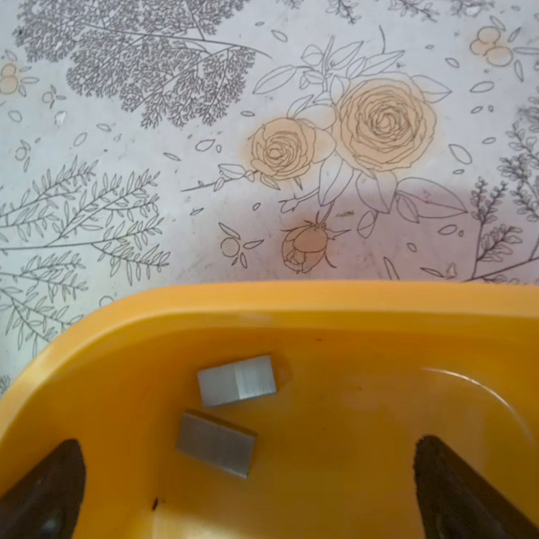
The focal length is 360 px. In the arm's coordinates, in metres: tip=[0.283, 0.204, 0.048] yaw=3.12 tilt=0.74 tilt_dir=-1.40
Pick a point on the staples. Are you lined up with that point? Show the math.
Staples: at (235, 388)
Where the gripper would land if lowered vertically: (262, 433)
Offset right in the image ≈ -0.008 m
Offset up in the image ≈ 0.015 m
Image right, in the arm's axes = (cos(yaw), sin(yaw)) = (cos(3.12), sin(3.12)) = (-1.000, 0.022)
Image up, in the arm's axes = (-sin(yaw), cos(yaw)) = (-0.022, -1.000)
Move = offset right × image right + offset up × image up = -0.008 × (-1.000, 0.022) + 0.015 × (-0.022, -1.000) = (0.008, -0.015) m
Target = tip + move = (0.283, 0.204) + (0.008, -0.015) = (0.291, 0.189) m
Length of the move = √(0.008² + (-0.015)²) = 0.017 m
Lined up (within 0.02 m)? 0.017 < 0.02, so yes
